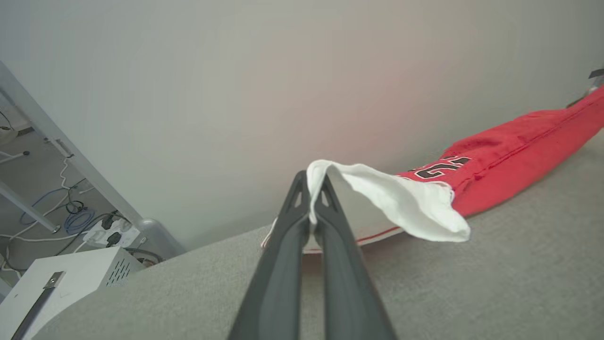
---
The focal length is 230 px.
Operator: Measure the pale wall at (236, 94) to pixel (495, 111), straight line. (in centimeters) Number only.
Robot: 53.7
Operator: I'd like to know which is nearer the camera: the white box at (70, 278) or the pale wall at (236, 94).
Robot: pale wall
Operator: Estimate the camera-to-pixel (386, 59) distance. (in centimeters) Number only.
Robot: 37.4
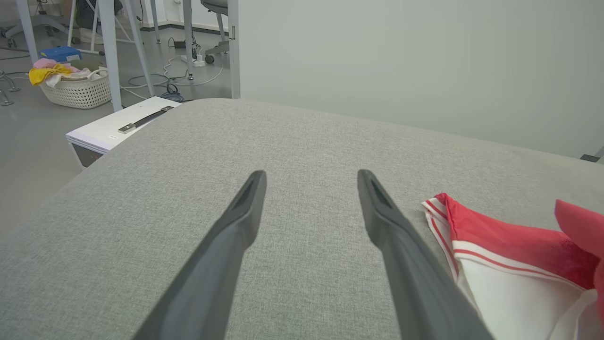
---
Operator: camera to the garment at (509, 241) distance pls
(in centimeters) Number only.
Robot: 23.9
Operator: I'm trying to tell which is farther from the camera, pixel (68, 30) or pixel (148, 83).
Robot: pixel (68, 30)
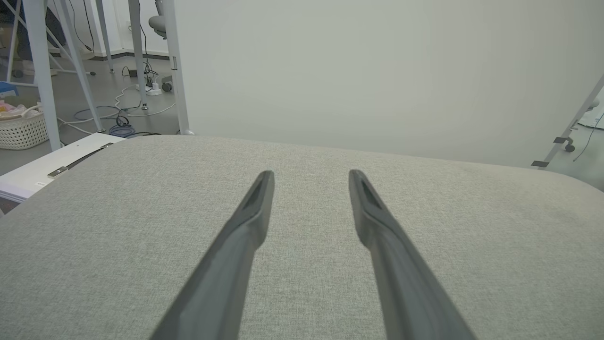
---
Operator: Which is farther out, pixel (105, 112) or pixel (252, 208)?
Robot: pixel (105, 112)
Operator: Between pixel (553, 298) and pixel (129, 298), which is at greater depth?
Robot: pixel (553, 298)
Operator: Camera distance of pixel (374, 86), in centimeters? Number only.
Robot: 61.7
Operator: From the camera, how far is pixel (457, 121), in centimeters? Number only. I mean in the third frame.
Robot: 65.8
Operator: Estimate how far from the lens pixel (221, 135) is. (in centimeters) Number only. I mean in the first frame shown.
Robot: 39.6
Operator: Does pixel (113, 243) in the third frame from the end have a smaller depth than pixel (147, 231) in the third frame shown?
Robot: nope
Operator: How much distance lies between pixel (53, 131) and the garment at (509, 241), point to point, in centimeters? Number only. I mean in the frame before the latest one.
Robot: 145.3
